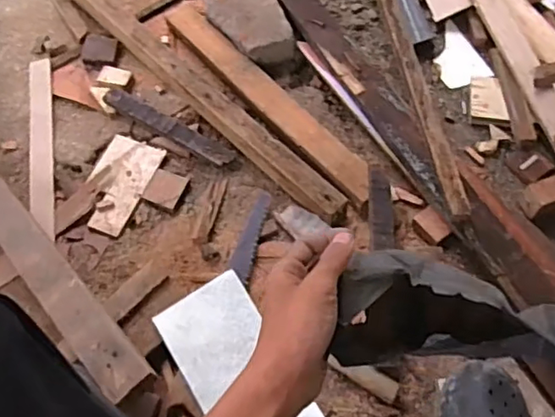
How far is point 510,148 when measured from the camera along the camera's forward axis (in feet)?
3.27

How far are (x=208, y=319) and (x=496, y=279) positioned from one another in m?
0.42

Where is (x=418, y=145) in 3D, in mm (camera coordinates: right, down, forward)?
(229, -103, 942)

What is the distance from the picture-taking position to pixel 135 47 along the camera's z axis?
3.632ft

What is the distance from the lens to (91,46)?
1167 mm

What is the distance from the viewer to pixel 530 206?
93.5 centimetres

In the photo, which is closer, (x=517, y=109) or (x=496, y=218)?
(x=496, y=218)

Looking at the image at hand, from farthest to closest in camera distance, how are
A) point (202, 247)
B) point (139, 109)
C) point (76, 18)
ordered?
point (76, 18), point (139, 109), point (202, 247)

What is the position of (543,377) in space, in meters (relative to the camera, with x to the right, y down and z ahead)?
(0.363, 0.228, 0.815)

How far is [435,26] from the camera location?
3.776ft

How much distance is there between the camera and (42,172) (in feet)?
3.40

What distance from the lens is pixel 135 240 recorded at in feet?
3.26

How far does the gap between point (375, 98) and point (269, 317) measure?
2.120 feet

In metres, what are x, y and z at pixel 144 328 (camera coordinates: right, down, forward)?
(-0.189, 0.169, 0.863)

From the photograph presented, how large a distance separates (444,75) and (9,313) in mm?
917

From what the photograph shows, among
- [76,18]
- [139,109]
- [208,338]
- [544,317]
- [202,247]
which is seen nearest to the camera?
[544,317]

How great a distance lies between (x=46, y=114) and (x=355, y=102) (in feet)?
1.89

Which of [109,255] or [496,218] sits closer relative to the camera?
[496,218]

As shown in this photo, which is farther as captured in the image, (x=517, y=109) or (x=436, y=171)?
(x=517, y=109)

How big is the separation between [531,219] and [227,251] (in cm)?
49.1

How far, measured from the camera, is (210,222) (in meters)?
0.97

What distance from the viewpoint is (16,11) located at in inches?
49.45

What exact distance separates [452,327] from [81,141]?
2.443 ft
